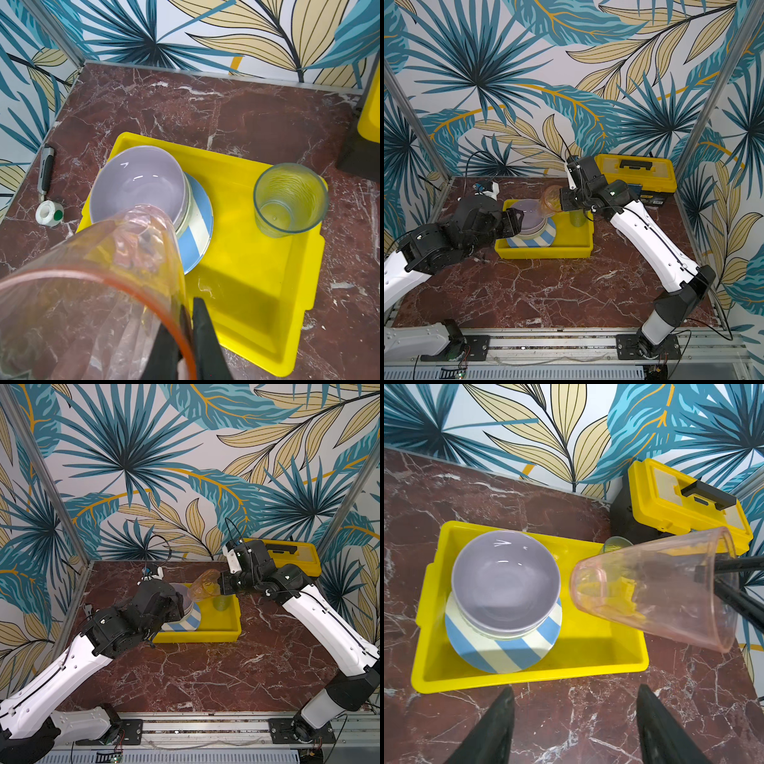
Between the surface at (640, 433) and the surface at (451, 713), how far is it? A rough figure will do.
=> 677 mm.
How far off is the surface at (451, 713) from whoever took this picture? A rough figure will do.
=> 340 mm.
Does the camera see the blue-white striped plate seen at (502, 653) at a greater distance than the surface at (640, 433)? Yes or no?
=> No.
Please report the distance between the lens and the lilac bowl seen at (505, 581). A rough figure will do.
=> 366 mm.
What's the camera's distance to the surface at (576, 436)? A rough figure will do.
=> 528 mm.
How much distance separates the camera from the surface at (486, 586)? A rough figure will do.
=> 346 mm.
